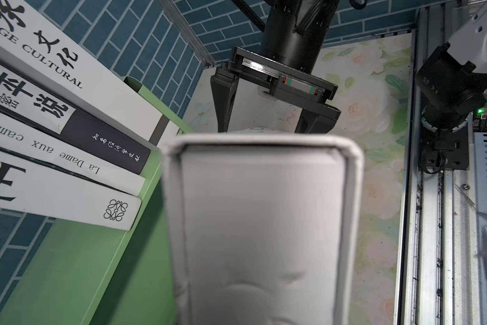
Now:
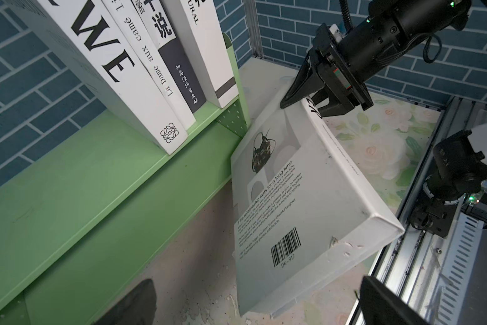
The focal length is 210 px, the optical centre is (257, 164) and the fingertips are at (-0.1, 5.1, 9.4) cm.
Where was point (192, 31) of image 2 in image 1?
[80, 97]
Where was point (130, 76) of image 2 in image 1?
[27, 184]
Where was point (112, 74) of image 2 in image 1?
[1, 195]
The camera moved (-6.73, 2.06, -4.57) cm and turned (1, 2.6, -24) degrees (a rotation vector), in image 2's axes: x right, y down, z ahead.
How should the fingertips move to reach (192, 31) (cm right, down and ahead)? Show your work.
In image 1: (80, 97)
Lens distortion: small
Without the rotation = (80, 97) rotated by (-1, -2.6, 24) degrees = (109, 29)
Shift in x = 109 - 192 = -83 px
Pixels from centre = 109 - 257 = -148 px
Depth = (focal length · move right - pixels from centre · move ahead) / shift = (210 · (-6.73) - (-148) · (-4.57)) / (-83) = (-1413.3 - 676.36) / (-83) = -2089.66 / (-83) = 25.2 cm
Right of the camera ≈ -7.8 cm
Down from the camera ≈ -14.9 cm
Offset = (right, down, depth) - fingertips = (-7.8, -14.9, 25.2) - (-0.1, 5.1, 9.4) = (-7.7, -20.0, 15.8) cm
If I closed now, would that point be between the fingertips? no
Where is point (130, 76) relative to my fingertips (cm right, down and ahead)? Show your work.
In image 1: (27, 184)
Lens distortion: small
Without the rotation = (27, 184) rotated by (-1, -2.6, 24) degrees = (17, 87)
Shift in x = 17 - 130 = -113 px
Pixels from centre = 17 - 257 = -240 px
Depth = (focal length · move right - pixels from centre · move ahead) / shift = (210 · (-6.73) - (-240) · (-4.57)) / (-113) = (-1413.3 - 1096.8) / (-113) = -2510.1 / (-113) = 22.2 cm
Right of the camera ≈ -13.4 cm
Down from the camera ≈ -8.7 cm
Offset = (right, down, depth) - fingertips = (-13.4, -8.7, 22.2) - (-0.1, 5.1, 9.4) = (-13.3, -13.8, 12.8) cm
If I closed now, would that point be between the fingertips? no
